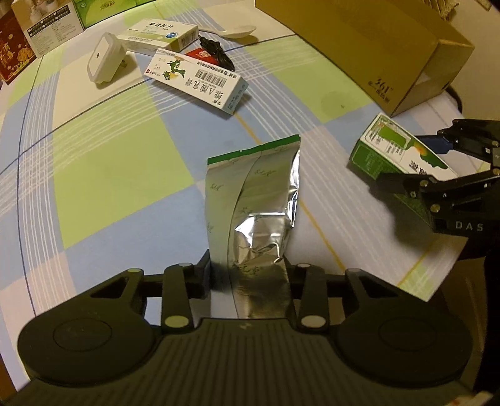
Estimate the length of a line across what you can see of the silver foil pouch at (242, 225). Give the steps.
Physical size ≈ 4.9 cm
Opposite edges: (207, 224), (293, 227)
Size in the image = √((293 − 207)² + (227 − 224)²) = 86 px
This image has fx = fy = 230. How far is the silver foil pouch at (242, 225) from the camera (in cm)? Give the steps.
Depth = focal length × physical size ÷ size in the image = 230 × 4.9 ÷ 86 = 13.1 cm
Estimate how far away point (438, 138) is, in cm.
15.5
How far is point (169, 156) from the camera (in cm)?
21.1
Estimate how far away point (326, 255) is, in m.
0.18
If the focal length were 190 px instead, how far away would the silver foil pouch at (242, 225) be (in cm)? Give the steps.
Depth = focal length × physical size ÷ size in the image = 190 × 4.9 ÷ 86 = 10.8 cm
